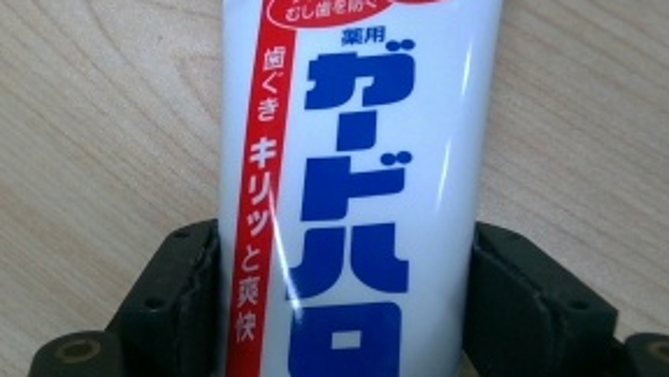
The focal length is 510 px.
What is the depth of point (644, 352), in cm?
6.2
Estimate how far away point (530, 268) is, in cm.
7.3
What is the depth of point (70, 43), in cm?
12.0
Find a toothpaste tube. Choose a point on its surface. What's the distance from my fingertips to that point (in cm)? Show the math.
Where the fingertips would meet: at (336, 255), depth ≈ 11.2 cm
Toothpaste tube: at (361, 43), depth ≈ 8.0 cm
Forward = object depth − fingertip depth = 8.0 − 11.2 = -3.2 cm
Right of the fingertips ≈ 0.2 cm
Down from the fingertips ≈ -3.6 cm
Straight-line distance = √(forward² + right² + down²) = √((-3.2)² + 0.2² + (-3.6)²) = 4.8 cm
